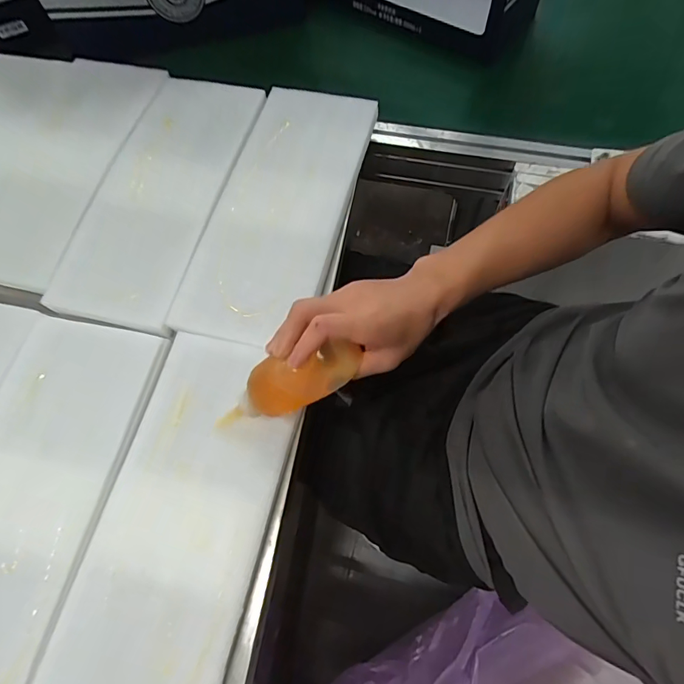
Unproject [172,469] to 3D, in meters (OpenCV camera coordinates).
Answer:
(-0.176, 0.132, 0.448)

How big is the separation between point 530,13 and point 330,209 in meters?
0.525

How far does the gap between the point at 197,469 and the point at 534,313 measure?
43.5cm

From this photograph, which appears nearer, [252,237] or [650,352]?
[650,352]

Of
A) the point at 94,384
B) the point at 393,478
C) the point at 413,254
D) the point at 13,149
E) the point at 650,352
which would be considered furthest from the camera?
the point at 413,254

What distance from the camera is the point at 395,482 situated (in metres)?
0.507

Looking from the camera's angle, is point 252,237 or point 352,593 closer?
point 252,237

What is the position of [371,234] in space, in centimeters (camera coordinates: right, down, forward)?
(10.0, -36.5, 146.7)

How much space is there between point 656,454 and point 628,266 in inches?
10.12

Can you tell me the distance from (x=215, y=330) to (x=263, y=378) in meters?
0.125

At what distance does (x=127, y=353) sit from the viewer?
467mm

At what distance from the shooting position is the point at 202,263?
525mm

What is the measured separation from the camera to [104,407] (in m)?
0.454

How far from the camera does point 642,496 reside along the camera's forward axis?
0.796 ft

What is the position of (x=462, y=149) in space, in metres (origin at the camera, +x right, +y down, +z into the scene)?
(0.174, -0.278, 0.625)

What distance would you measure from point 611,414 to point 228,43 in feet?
2.720

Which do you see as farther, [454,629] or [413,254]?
[413,254]

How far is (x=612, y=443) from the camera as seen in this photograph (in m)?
0.272

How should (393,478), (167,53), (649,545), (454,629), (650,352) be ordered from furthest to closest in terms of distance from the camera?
(167,53) > (454,629) > (393,478) > (650,352) > (649,545)

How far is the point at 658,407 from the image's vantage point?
0.828 ft

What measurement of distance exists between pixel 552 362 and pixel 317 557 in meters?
0.889

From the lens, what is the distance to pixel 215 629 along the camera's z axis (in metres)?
0.379

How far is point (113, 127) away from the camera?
2.204ft
